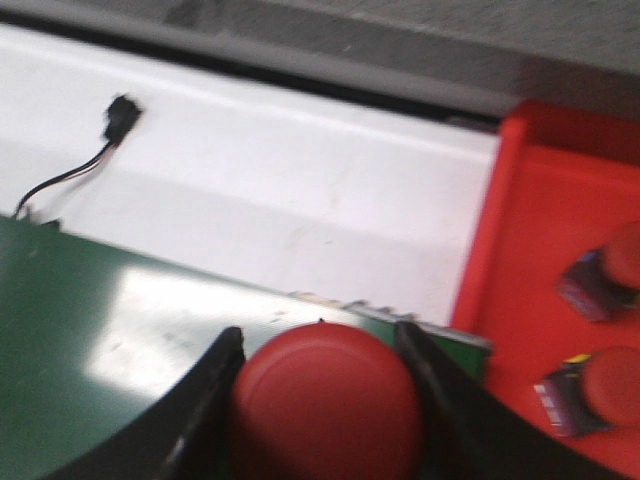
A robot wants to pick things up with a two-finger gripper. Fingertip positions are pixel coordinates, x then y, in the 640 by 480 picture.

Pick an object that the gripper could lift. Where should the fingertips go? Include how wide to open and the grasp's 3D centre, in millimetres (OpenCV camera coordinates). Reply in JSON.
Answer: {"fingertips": [[101, 108], [138, 130]], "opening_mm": 42, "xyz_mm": [-162, -90, 408]}

